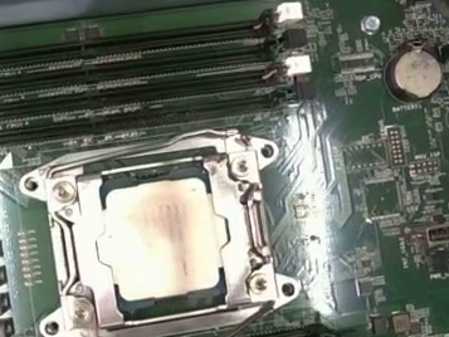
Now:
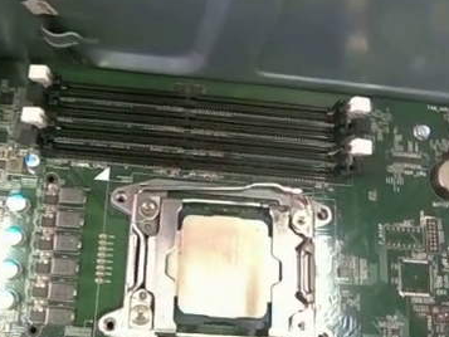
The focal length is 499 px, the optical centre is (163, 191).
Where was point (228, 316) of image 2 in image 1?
[178, 292]
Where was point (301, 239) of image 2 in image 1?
[245, 187]
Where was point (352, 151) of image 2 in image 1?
[288, 72]
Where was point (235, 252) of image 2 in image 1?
[173, 219]
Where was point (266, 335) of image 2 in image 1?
[223, 302]
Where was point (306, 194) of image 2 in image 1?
[244, 132]
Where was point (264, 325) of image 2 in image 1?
[220, 291]
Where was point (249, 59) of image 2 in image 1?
out of view
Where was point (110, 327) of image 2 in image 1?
[52, 330]
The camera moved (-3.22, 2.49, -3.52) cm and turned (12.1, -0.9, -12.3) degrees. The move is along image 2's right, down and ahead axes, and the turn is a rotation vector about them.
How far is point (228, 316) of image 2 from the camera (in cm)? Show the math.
Match in image 1: (178, 292)
Lens distortion: small
With the camera's turn undone = (178, 292) rotated by (-12.1, 0.9, 12.3) degrees = (152, 409)
Shift in y = 409 − 316 = 93 px
Pixels from centre = 409 − 191 = 218 px
Depth = (focal length × move down − pixels from centre × move ahead) / shift = (499 × 2.49 − 218 × (-3.52)) / 93 = (1242.51 − (-767.36)) / 93 = 2009.87 / 93 = 21.6 cm
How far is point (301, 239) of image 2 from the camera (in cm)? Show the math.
Match in image 1: (245, 187)
Lens distortion: small
With the camera's turn undone = (245, 187) rotated by (-12.1, 0.9, 12.3) degrees = (243, 312)
Shift in y = 312 − 239 = 73 px
Pixels from centre = 312 − 191 = 121 px
Depth = (focal length × move down − pixels from centre × move ahead) / shift = (499 × 2.49 − 121 × (-3.52)) / 73 = (1242.51 − (-425.92)) / 73 = 1668.43 / 73 = 22.9 cm
